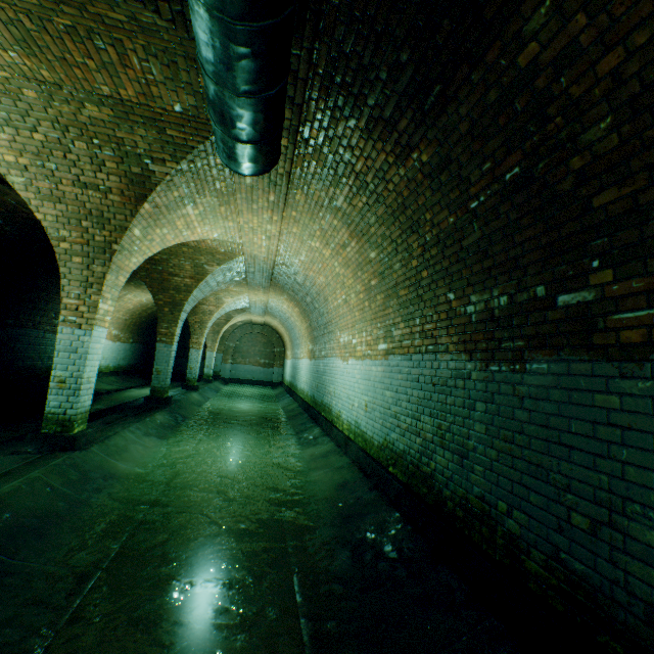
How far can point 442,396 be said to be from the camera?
356 centimetres

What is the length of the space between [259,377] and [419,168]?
76.4 ft

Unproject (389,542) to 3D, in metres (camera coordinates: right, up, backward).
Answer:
(0.66, -2.25, -3.43)

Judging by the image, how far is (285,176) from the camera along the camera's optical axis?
15.5 ft

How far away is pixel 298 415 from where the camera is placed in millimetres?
11211

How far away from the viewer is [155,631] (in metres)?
2.46

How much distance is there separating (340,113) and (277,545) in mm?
4835

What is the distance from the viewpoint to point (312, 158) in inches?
171

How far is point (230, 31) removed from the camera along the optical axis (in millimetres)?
1818

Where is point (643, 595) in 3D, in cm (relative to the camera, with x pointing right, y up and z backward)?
(159, -135, -164)

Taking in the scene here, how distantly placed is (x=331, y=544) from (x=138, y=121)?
5.42m

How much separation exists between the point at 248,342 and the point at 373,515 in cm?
2223

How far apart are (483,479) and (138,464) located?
5256 millimetres

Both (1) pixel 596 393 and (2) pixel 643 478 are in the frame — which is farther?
(1) pixel 596 393

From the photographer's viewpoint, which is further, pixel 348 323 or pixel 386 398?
pixel 348 323

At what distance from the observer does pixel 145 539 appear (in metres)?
3.63

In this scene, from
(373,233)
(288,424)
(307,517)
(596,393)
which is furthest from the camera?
(288,424)

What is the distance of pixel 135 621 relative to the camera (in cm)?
252

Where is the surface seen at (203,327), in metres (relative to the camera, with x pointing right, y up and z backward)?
(-5.58, -0.02, -14.81)

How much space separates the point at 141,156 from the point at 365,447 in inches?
219

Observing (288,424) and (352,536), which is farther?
(288,424)

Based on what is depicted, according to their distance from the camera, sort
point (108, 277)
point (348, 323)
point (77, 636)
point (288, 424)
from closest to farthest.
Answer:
1. point (77, 636)
2. point (108, 277)
3. point (348, 323)
4. point (288, 424)

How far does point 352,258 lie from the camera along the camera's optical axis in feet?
19.5
